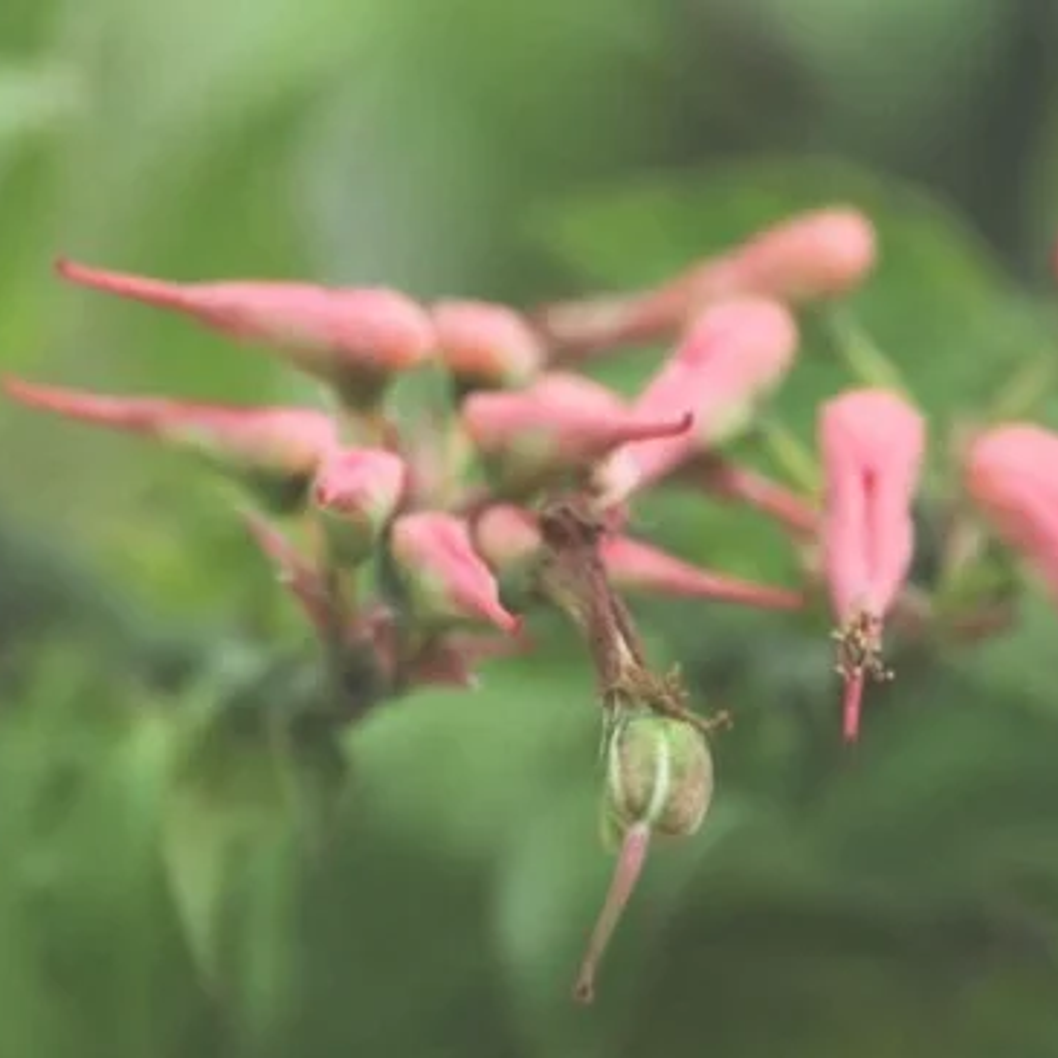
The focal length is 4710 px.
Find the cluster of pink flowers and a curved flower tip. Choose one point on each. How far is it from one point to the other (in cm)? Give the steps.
Cluster of pink flowers: at (737, 337), depth ≈ 24.5 cm
Curved flower tip: at (294, 323), depth ≈ 23.2 cm
Difference across the image ≈ 2.2 cm
Depth difference = 24.5 - 23.2 = 1.3 cm
Straight-line distance = √(difference across the image² + depth difference²) = √(2.2² + 1.3²) = 2.6 cm
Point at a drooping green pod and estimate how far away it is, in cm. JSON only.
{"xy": [644, 810], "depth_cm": 21.3}
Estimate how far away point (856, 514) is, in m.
0.233
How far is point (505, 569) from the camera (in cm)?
22.4
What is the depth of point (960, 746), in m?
0.288
